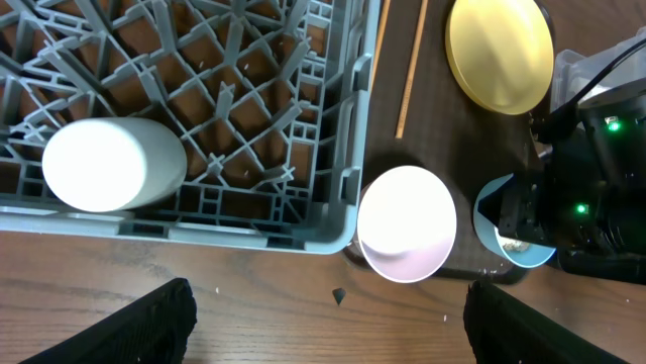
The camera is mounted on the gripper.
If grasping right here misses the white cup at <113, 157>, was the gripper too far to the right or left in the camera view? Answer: Right.
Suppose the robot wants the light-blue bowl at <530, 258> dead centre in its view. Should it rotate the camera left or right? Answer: Right.
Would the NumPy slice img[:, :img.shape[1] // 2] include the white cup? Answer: Yes.
